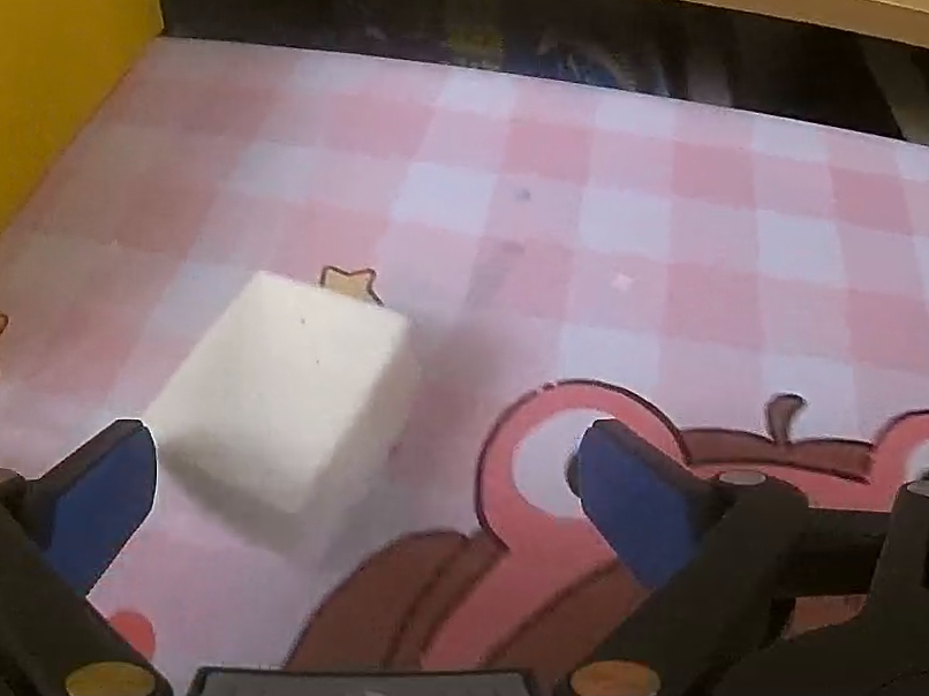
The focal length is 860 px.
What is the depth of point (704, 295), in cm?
21.2
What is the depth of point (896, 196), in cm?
23.0
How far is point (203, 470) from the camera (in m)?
0.159
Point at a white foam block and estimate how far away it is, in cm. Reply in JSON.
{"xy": [284, 410], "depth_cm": 16.6}
